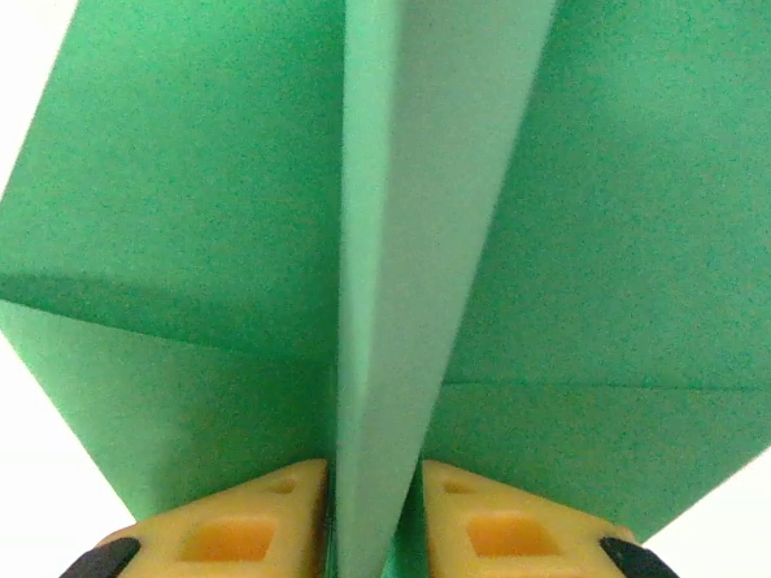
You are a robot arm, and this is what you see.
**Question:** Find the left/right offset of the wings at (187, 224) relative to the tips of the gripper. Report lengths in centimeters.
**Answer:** Maybe 2.7 cm to the left.

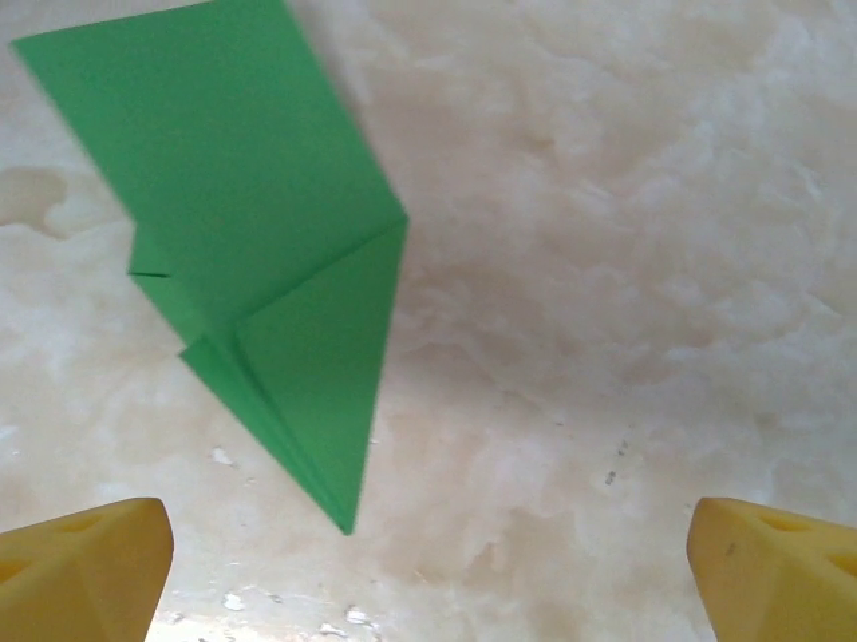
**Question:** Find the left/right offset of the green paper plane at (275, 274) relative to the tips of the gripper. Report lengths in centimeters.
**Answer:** Maybe 5.6 cm to the left.

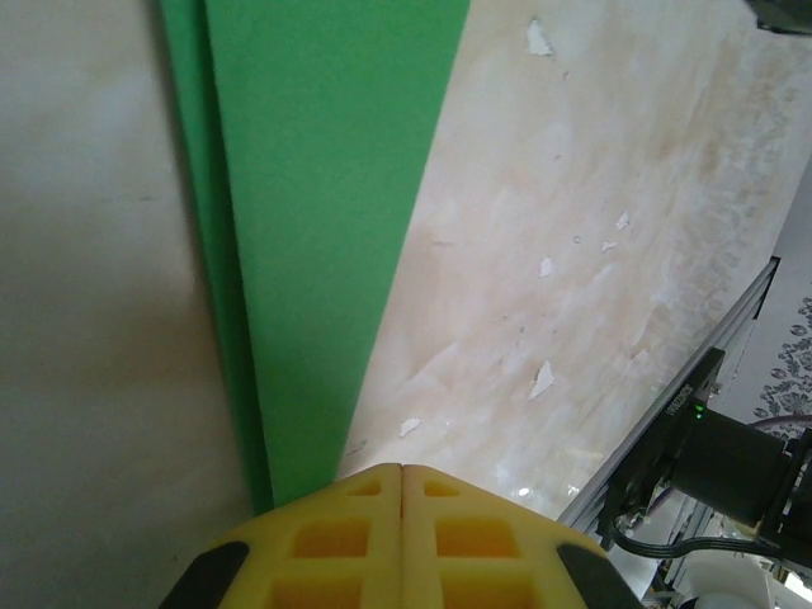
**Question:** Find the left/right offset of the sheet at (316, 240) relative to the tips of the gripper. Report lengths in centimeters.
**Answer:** Maybe 1.2 cm to the left.

